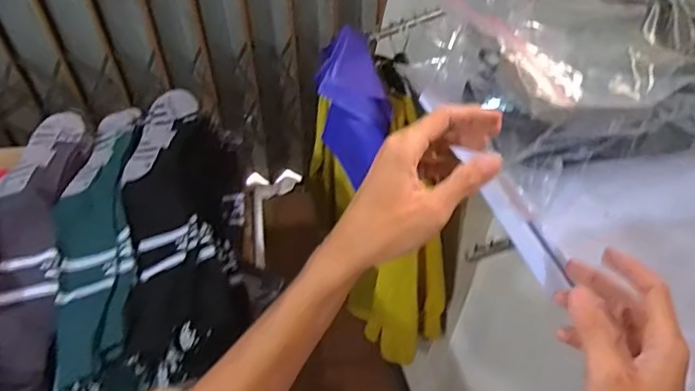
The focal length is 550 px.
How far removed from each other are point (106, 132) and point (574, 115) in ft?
2.82

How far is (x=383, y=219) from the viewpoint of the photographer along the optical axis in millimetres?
392

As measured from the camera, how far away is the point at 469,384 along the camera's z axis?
4.318ft

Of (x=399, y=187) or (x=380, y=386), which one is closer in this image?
(x=399, y=187)

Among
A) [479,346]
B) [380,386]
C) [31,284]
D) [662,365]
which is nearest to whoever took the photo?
[662,365]

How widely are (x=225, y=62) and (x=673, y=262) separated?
1.66 meters

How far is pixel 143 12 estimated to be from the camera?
177.2 cm

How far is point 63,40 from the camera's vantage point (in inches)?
69.68

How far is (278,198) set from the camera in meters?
2.19

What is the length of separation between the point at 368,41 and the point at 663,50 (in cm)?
53.4

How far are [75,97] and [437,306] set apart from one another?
145.3 centimetres

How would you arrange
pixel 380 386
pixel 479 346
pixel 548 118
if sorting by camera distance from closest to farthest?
pixel 548 118 < pixel 479 346 < pixel 380 386

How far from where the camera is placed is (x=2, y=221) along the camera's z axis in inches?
36.26

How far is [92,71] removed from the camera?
188.5 centimetres

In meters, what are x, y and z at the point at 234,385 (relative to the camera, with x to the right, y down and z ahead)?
(-0.086, 0.146, 0.423)

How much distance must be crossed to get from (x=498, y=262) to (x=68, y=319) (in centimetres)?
80.9

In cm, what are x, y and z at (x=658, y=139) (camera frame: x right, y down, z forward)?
(34.3, -6.2, 58.8)

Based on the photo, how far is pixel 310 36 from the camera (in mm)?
1892

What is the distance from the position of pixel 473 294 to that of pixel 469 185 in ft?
3.02

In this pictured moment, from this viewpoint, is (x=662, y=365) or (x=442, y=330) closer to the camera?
(x=662, y=365)

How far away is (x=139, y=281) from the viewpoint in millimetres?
877

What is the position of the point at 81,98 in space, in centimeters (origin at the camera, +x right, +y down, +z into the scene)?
(-92.3, -33.7, 195.4)

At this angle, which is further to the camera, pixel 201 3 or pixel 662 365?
pixel 201 3
